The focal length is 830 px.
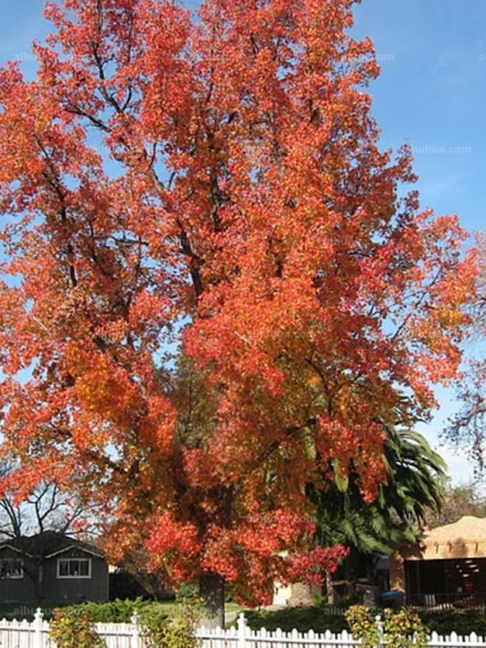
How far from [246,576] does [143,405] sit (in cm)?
377

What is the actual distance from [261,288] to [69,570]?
123 ft

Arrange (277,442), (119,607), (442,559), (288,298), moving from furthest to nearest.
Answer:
1. (442,559)
2. (119,607)
3. (277,442)
4. (288,298)

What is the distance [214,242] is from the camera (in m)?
16.3

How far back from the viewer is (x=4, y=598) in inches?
1817

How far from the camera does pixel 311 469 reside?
16.0 meters

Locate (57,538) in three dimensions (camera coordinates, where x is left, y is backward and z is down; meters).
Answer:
(10.48, -46.62, 12.10)

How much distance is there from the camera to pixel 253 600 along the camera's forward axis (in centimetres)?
1559

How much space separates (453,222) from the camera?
15559 millimetres

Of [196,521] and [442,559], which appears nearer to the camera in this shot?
[196,521]

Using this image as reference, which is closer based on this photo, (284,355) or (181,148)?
(284,355)

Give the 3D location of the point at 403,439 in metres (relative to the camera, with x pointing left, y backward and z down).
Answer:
(-6.23, -32.10, 4.48)

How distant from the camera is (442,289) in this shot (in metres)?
14.5

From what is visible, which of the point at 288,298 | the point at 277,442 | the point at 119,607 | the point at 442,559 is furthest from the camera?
the point at 442,559

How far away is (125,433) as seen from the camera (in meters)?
15.3

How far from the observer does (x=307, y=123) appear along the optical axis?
1582 centimetres

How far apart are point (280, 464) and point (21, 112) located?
27.3 feet

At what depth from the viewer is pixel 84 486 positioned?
1652 centimetres

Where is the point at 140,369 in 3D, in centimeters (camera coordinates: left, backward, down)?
(192, -1545, 86)

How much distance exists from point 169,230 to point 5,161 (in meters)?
3.30

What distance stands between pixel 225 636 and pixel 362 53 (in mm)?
11241

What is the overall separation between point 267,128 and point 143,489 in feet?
24.8

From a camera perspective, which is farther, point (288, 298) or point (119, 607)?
point (119, 607)
